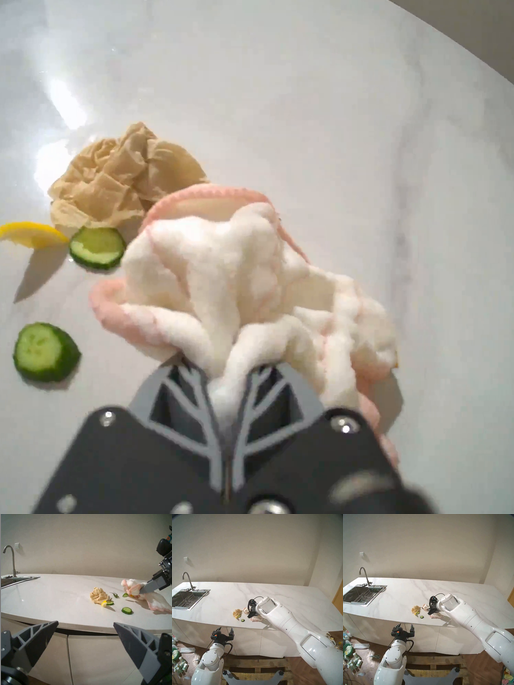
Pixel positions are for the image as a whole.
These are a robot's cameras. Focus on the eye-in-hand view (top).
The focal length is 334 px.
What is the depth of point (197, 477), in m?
0.057
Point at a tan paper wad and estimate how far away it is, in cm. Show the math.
Pixel: (124, 183)
Opposite edges: (51, 219), (180, 145)
Size in the image = sqrt((180 - 51)^2 + (219 - 145)^2) = 149 px
Real size: about 8.2 cm
Distance = focal length * real size / size in the image = 334 * 8.2 / 149 = 18.4 cm
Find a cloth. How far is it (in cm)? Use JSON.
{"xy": [223, 293], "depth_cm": 9.7}
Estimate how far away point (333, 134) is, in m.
0.280
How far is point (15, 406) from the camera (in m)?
0.131
